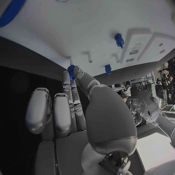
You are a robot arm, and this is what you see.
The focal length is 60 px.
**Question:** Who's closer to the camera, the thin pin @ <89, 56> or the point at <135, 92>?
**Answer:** The thin pin @ <89, 56>

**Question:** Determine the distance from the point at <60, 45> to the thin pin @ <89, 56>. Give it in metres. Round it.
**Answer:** 0.06m

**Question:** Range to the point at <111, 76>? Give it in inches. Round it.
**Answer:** 14in

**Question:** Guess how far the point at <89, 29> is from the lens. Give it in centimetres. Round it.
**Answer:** 8cm

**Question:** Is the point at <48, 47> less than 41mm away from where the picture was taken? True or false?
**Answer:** False

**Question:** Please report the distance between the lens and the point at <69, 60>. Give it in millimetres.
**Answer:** 142mm

